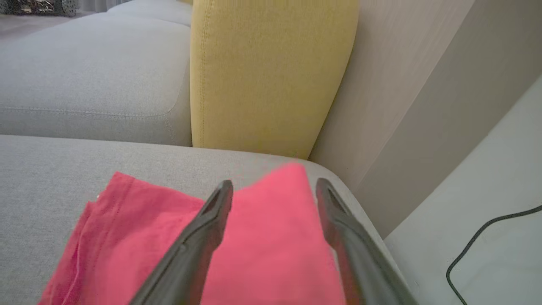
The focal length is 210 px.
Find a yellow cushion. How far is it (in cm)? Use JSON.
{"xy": [272, 47], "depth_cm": 35.4}
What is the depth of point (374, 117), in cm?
38.1
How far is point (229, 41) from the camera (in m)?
0.339
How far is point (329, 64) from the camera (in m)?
0.395
